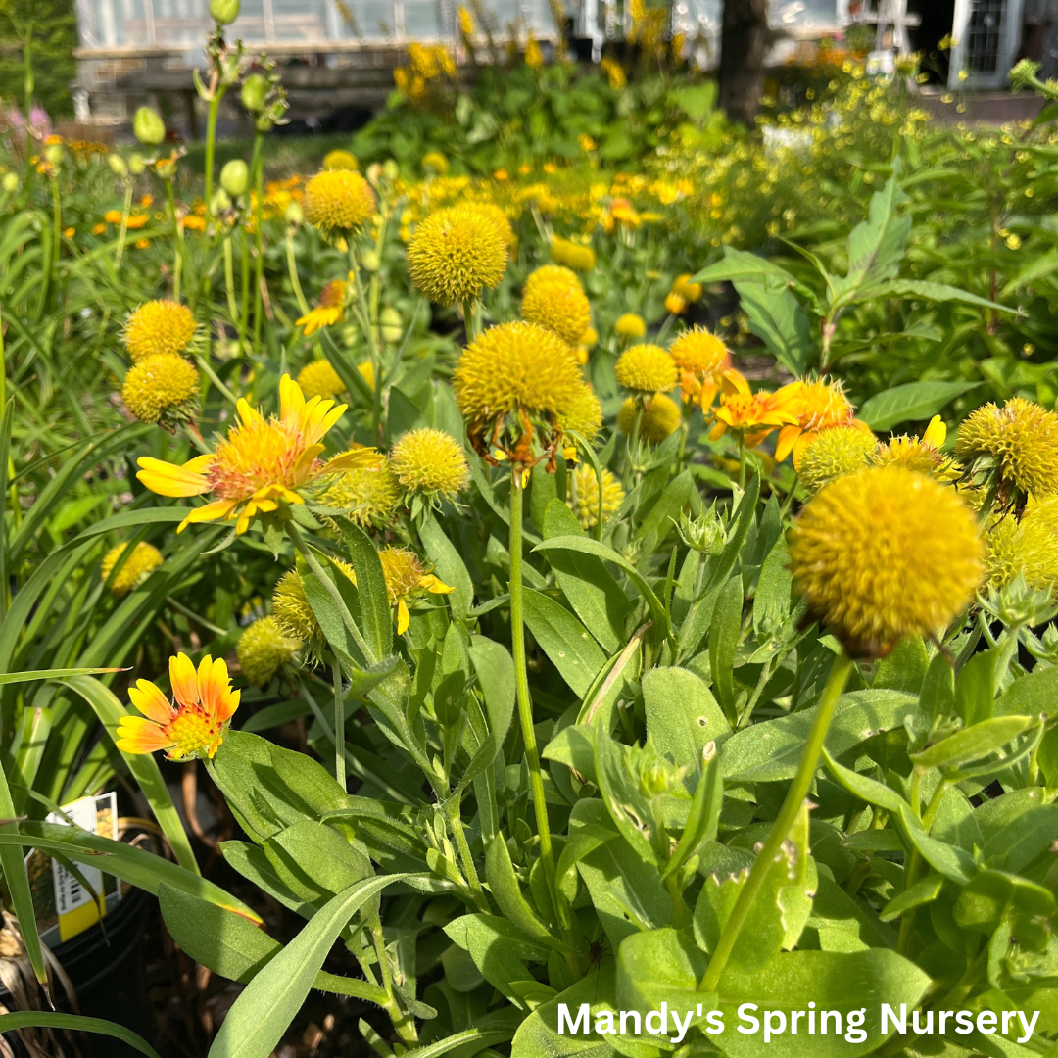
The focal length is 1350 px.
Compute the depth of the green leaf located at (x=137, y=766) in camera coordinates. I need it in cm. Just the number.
39.6
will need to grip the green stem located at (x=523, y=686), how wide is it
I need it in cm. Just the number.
0.2
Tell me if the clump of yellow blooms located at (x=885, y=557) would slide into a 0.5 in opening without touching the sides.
No
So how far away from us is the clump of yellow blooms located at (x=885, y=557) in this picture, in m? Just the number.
0.223
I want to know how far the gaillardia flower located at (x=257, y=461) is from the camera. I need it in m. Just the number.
0.294
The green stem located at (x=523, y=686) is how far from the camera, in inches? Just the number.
11.7
